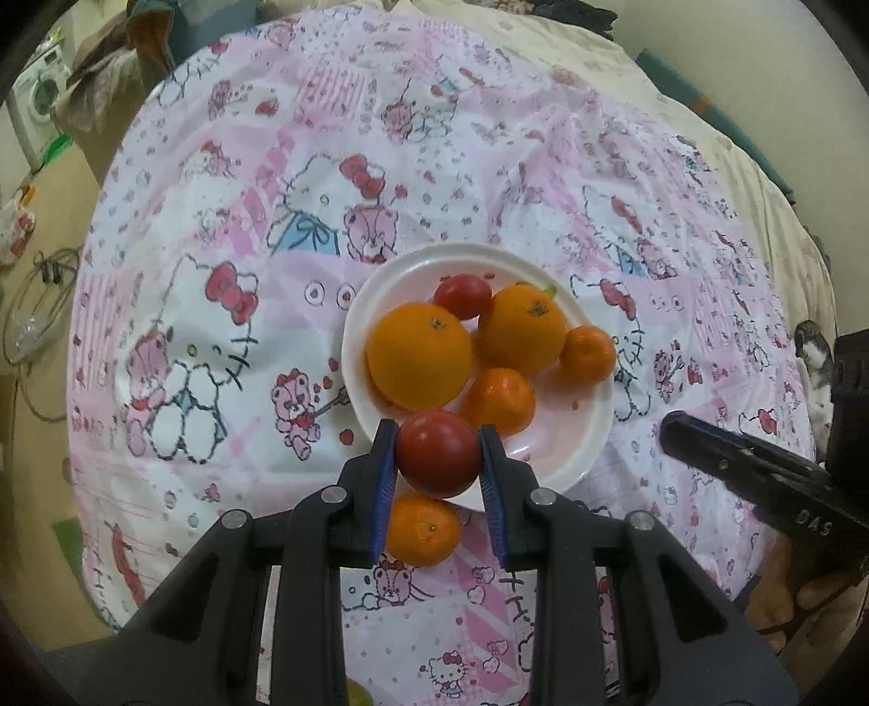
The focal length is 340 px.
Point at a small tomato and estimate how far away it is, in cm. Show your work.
Pixel: (462, 296)
Opposite edges: (441, 281), (487, 309)
Size in the image = sqrt((487 - 441)^2 + (309 - 281)^2) = 54 px
Actual size ≈ 3.5 cm
Distance from the camera = focal length * actual size / size in the image = 340 * 3.5 / 54 = 22.0 cm
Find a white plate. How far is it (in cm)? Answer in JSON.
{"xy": [587, 434], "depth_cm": 21.5}
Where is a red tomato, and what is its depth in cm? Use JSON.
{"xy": [437, 453], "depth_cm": 9.8}
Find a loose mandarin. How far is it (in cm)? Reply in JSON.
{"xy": [421, 534], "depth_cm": 15.4}
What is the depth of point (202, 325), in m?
0.172
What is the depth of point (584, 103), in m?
0.404
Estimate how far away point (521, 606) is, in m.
0.165
